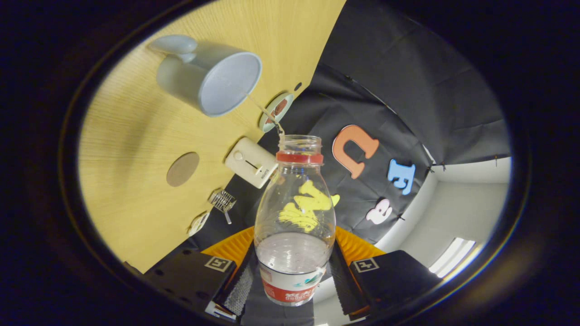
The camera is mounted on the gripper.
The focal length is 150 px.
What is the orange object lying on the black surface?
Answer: A letter U shape
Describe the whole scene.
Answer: A gripper with orange and black parts holds a clear, open plastic bottle in the middle of a round fisheye view. To the left is a light wooden surface with a blue-grey container, a cream toaster-like object and a flat brown disc. To the right, colourful letter shapes lie on black material, with a pale floor beyond.
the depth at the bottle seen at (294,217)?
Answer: ~9 cm
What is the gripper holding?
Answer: A clear plastic bottle
